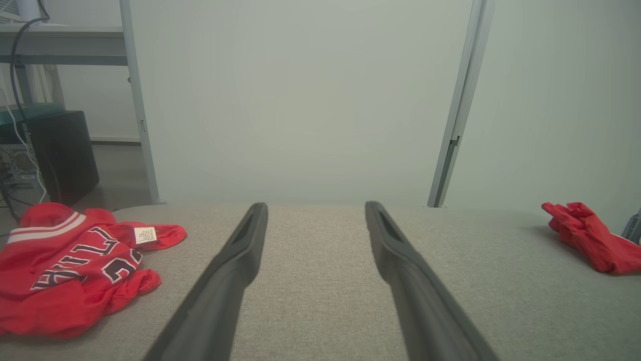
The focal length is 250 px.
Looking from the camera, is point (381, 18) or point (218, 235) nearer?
point (218, 235)

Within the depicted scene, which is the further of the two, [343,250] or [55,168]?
[55,168]

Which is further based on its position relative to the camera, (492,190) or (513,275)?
(492,190)

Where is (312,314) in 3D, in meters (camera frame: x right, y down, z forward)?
(-0.007, 0.136, 0.272)

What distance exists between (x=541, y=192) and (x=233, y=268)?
4.006 feet

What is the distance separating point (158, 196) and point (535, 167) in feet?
4.40

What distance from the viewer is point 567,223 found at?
0.42m

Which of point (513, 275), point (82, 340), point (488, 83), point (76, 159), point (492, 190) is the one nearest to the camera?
point (82, 340)

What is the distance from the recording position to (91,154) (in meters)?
1.47

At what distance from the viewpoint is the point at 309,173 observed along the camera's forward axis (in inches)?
32.78

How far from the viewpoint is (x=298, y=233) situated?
16.50 inches

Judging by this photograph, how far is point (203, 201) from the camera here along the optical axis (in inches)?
33.23

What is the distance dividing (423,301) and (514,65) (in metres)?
0.99

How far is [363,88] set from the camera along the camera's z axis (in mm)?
745

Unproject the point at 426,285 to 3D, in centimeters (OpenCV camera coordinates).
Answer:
(2.9, 2.5, 6.5)

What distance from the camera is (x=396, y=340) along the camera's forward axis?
0.25 metres

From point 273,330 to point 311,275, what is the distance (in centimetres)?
8.7

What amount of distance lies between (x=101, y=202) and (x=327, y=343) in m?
1.73

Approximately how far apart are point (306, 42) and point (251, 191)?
486 millimetres

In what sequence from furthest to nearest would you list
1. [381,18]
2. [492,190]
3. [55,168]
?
1. [55,168]
2. [492,190]
3. [381,18]

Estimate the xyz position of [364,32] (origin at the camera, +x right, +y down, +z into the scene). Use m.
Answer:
(0.131, -0.449, 0.689)

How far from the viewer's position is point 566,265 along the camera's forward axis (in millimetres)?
375

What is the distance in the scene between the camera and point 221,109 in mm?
736
